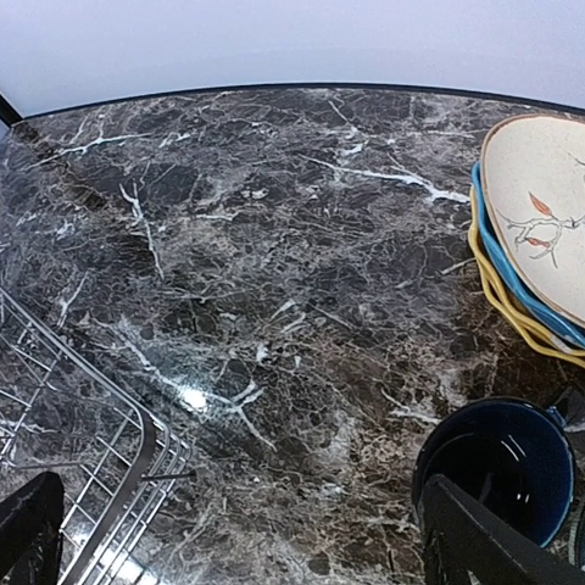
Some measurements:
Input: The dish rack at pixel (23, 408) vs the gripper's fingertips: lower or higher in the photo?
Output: higher
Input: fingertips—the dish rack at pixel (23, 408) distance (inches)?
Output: 15.3 in
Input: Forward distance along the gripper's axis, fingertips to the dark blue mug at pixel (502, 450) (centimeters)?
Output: 8.5 cm
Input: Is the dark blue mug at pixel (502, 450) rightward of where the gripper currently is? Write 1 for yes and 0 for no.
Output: 1
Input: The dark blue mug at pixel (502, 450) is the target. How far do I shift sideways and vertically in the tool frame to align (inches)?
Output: 6.2 in right and 3.5 in down
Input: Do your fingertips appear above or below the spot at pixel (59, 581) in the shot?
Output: above
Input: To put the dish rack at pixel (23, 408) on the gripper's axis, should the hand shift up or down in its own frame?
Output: down
